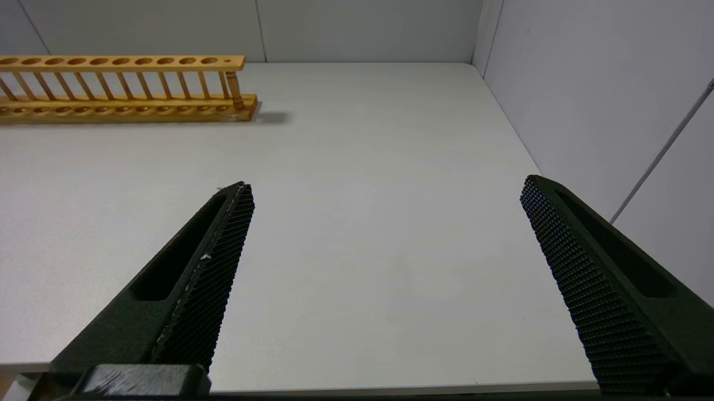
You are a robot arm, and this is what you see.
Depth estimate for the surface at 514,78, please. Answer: 575 millimeters
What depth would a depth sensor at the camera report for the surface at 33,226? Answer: 329 millimeters
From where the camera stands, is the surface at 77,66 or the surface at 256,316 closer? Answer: the surface at 256,316
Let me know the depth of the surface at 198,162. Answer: 458 millimeters
